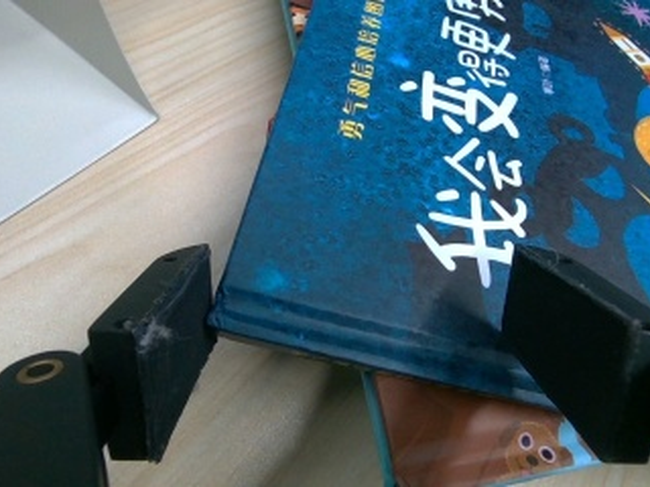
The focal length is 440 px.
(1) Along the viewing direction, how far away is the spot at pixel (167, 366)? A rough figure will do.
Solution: The camera is 3 in from the spot at pixel (167, 366).
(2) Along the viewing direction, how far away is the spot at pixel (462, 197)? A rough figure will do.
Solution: The camera is 4 in from the spot at pixel (462, 197).
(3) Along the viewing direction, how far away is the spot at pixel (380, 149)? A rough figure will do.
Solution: The camera is 4 in from the spot at pixel (380, 149).
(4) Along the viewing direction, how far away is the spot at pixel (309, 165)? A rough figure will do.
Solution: The camera is 4 in from the spot at pixel (309, 165).
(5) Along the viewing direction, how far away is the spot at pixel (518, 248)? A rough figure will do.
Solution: The camera is 3 in from the spot at pixel (518, 248).
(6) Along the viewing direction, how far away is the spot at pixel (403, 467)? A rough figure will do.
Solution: The camera is 4 in from the spot at pixel (403, 467).
